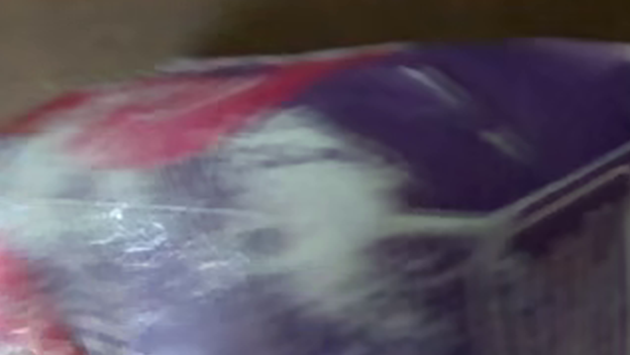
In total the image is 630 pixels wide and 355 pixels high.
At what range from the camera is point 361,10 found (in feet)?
0.373

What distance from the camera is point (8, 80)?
0.212 meters

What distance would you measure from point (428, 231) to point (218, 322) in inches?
1.21

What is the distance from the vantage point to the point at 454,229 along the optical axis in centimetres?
6.9

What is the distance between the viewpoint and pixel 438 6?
10.3 cm

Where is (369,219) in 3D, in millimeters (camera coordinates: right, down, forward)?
(6, 5, 73)

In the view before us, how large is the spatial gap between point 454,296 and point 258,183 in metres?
0.028

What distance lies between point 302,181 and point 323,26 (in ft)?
0.169

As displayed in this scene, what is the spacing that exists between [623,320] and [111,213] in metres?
0.072

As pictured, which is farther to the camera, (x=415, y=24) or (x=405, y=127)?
(x=415, y=24)

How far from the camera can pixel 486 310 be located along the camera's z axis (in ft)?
0.233

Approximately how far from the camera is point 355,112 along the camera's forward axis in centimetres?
8.0

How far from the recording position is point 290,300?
77mm

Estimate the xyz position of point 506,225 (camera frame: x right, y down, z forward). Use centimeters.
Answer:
(2.1, 0.5, 6.9)

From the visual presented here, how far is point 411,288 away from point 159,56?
0.105m

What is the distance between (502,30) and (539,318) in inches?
1.81

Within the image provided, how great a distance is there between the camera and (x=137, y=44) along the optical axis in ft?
0.528

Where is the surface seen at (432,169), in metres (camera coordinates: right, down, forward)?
(0.013, -0.001, 0.072)

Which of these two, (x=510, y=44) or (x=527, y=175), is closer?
(x=527, y=175)

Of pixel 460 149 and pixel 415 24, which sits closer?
pixel 460 149

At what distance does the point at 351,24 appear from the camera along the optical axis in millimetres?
116
